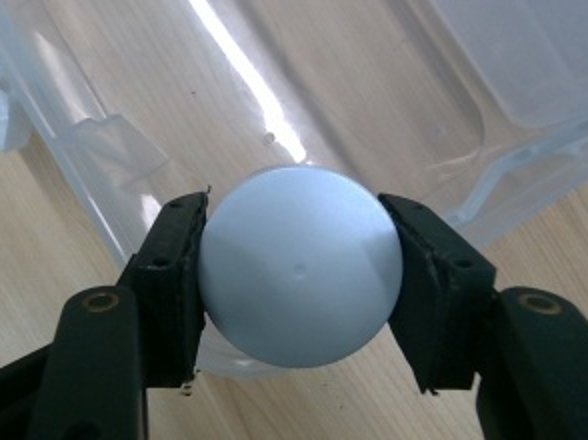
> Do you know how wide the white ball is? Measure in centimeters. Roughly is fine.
4
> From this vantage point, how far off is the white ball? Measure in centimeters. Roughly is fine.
8
